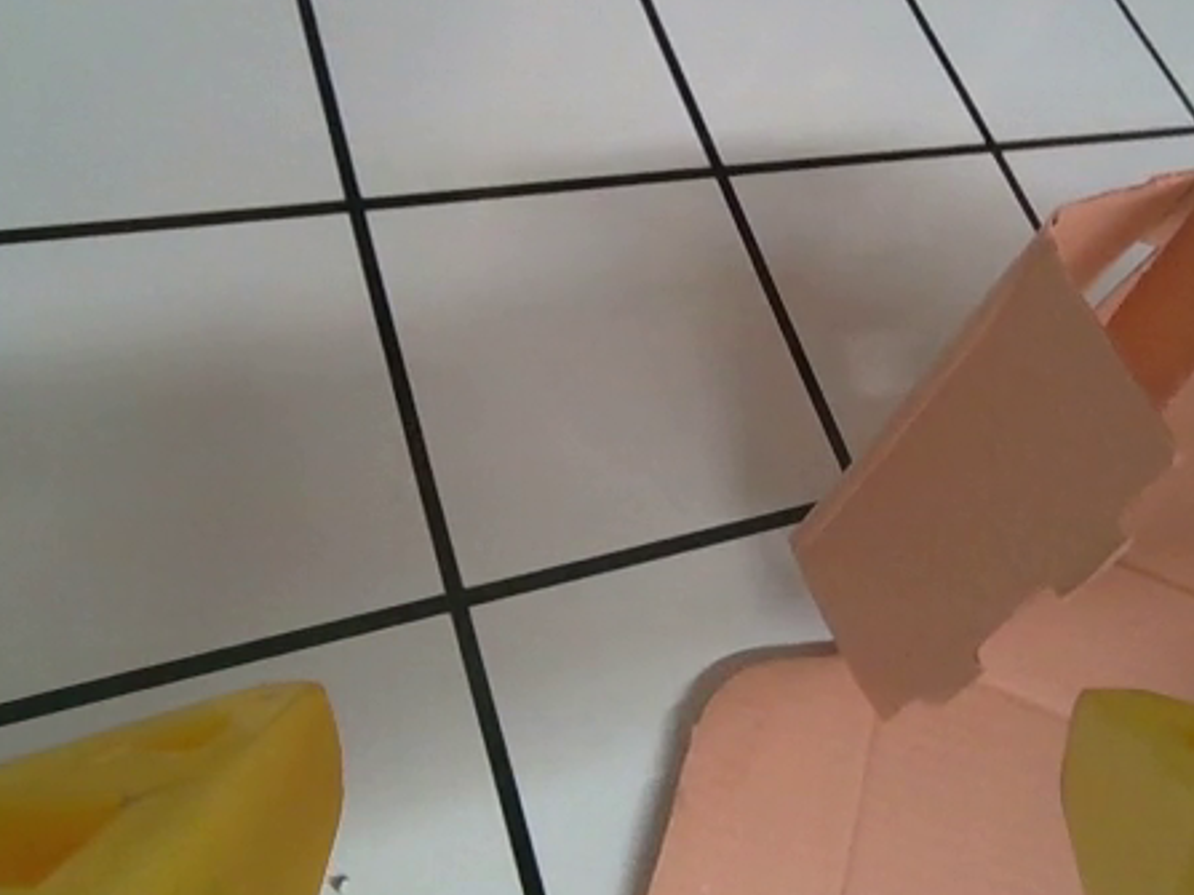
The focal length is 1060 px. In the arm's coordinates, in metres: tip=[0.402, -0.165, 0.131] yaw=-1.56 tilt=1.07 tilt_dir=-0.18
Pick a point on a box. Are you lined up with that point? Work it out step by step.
Box: at (989, 484)
Going straight down, the gripper lands at: (483, 890)
Offset right in the image: about 0.060 m
Offset up in the image: about 0.050 m
Image right, in the arm's axes = (cos(yaw), sin(yaw)) = (cos(-1.56), sin(-1.56)) = (0.011, -1.000)
Image up, in the arm's axes = (-sin(yaw), cos(yaw)) = (1.000, 0.011)
Move = offset right * image right + offset up * image up = 0.060 * (0.011, -1.000) + 0.050 * (1.000, 0.011) = (0.051, -0.059) m
New position = tip + move = (0.402, -0.165) + (0.051, -0.059) = (0.453, -0.224) m
Length of the move = sqrt(0.051^2 + (-0.059)^2) = 0.078 m
Lined up (within 0.02 m)? 0.078 >= 0.02, so no
